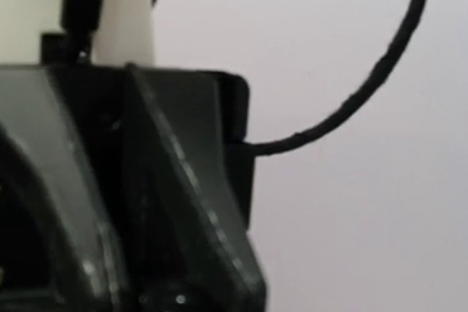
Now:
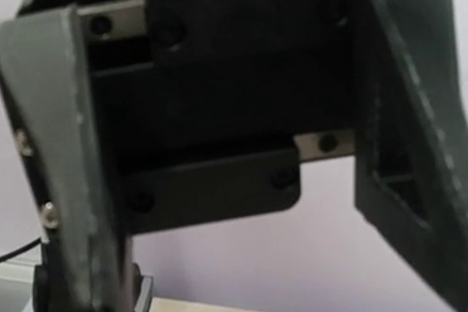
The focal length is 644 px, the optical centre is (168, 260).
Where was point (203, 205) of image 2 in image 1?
moved
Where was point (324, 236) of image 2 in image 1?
hidden
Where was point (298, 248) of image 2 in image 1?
hidden
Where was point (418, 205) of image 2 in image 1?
moved
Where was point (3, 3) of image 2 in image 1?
out of view
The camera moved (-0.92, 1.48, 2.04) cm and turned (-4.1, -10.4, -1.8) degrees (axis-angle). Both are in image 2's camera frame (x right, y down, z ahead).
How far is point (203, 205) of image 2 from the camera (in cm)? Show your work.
Same point in image 1: it moved, so can't triangulate
Estimated depth ≈ 17.4 cm
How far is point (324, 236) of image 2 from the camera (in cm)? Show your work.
Same point in image 1: hidden, so can't triangulate
Estimated depth ≈ 75.6 cm
